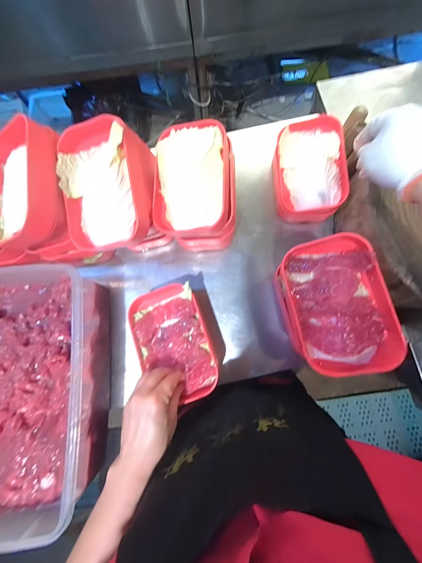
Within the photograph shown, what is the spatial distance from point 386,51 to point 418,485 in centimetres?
217.1

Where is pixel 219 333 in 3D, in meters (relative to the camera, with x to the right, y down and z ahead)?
(0.018, 0.102, 0.448)

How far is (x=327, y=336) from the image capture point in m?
0.314

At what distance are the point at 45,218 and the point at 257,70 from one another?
167.7 cm

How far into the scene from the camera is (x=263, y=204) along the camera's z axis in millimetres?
490

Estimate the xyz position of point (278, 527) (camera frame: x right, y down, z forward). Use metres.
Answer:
(0.050, 0.178, 0.169)

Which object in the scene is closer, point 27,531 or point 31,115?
point 27,531

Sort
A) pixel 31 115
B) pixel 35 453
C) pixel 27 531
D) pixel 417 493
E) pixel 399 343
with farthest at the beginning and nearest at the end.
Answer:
1. pixel 31 115
2. pixel 35 453
3. pixel 27 531
4. pixel 399 343
5. pixel 417 493

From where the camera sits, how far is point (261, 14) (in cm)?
102.8

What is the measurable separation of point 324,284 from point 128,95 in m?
1.381

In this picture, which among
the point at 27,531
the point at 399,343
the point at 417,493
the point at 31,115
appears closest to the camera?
the point at 417,493

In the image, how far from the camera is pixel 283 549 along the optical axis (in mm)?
160

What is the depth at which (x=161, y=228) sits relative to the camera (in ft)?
1.233

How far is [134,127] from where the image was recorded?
4.020 ft

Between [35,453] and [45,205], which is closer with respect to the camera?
[45,205]

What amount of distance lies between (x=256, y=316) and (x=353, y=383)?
3.250ft

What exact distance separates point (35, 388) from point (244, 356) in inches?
13.91

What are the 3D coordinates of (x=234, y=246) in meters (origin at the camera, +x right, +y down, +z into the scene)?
(0.052, -0.076, 0.477)

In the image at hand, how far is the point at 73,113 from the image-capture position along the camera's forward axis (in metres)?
1.213

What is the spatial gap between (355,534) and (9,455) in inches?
18.27

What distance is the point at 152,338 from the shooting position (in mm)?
397

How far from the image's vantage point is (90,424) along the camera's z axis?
37.0 cm

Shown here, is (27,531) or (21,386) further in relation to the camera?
(21,386)
